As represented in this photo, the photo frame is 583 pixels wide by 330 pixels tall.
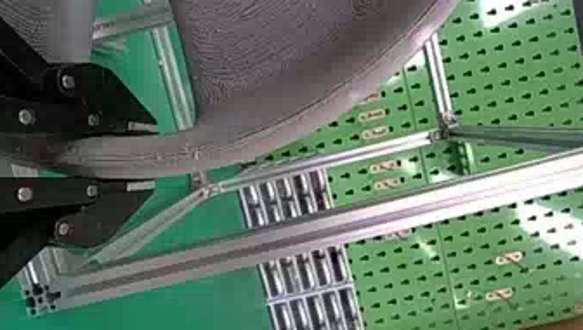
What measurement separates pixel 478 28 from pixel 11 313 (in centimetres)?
113.4

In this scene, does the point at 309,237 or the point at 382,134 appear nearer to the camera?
the point at 309,237

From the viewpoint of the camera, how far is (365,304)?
111.4cm

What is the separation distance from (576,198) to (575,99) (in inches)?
11.28

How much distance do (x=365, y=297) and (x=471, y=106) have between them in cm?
63.2

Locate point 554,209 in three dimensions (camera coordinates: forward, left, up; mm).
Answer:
(1057, -766, -129)

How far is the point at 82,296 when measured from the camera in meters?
0.251

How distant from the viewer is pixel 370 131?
1.051 m

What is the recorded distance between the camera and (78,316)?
0.299m

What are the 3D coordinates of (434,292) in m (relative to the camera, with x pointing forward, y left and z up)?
(1.100, -0.425, -0.379)

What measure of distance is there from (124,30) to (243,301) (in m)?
0.569

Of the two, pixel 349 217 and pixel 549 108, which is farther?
pixel 549 108

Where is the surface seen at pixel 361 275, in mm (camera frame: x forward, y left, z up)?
(1104, -208, -325)

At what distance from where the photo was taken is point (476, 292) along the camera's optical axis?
109.5 cm

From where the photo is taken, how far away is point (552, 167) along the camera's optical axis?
22.7 centimetres

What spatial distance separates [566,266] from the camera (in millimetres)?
1074

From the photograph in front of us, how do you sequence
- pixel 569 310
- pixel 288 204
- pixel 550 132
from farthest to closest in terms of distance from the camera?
pixel 569 310, pixel 288 204, pixel 550 132

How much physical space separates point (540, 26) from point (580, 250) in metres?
0.661

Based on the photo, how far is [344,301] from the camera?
945 mm

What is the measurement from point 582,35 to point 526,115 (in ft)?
0.977

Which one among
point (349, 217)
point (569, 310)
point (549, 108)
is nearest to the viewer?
point (349, 217)

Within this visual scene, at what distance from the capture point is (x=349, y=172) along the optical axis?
1068mm

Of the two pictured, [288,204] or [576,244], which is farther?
[576,244]
